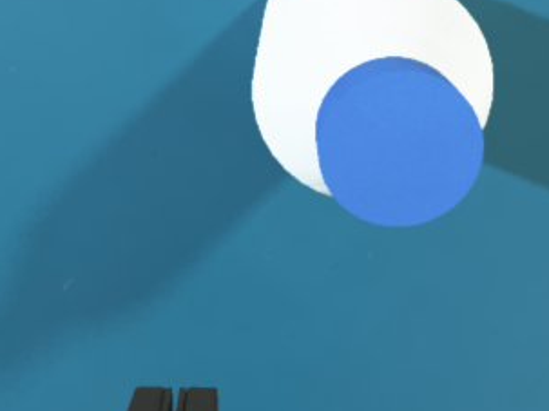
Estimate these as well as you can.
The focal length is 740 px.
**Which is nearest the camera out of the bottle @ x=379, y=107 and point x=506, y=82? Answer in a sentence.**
Between the bottle @ x=379, y=107 and point x=506, y=82, the one that comes first in depth is the bottle @ x=379, y=107.

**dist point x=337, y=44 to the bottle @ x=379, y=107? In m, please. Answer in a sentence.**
As the crow flies, point x=337, y=44 to the bottle @ x=379, y=107 is 0.027 metres.

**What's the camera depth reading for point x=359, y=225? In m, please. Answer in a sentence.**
From the lens, point x=359, y=225 is about 0.302 metres away.

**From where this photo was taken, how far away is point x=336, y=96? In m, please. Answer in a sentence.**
Seen from the camera, point x=336, y=96 lies at a depth of 0.134 metres.

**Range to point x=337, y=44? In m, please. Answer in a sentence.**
The depth of point x=337, y=44 is 0.152 metres.

